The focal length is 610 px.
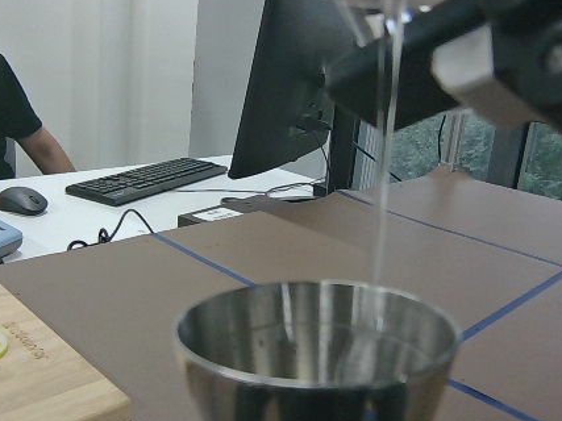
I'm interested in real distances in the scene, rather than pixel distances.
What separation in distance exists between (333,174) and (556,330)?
2.061 feet

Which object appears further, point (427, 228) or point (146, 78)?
point (146, 78)

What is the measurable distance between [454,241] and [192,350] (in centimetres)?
71.5

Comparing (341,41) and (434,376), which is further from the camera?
(341,41)

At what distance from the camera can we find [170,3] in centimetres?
239.9

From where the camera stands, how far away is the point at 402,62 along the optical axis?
175mm

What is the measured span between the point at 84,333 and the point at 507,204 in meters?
0.859

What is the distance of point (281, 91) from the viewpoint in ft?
3.389

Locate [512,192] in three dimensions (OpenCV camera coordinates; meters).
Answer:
(0.465, -0.036, 1.251)

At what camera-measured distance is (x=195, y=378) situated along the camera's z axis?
23.6 centimetres

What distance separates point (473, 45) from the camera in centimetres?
15.7

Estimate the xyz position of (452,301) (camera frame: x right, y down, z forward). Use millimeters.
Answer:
(190, 102, 692)

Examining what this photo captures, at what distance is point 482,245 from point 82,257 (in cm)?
55.6

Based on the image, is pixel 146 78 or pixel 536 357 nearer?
pixel 536 357

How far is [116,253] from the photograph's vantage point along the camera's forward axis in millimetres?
724

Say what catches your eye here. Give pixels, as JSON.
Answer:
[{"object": "steel jigger", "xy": [319, 383]}]

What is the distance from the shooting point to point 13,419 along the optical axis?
1.280ft

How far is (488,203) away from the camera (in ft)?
3.764
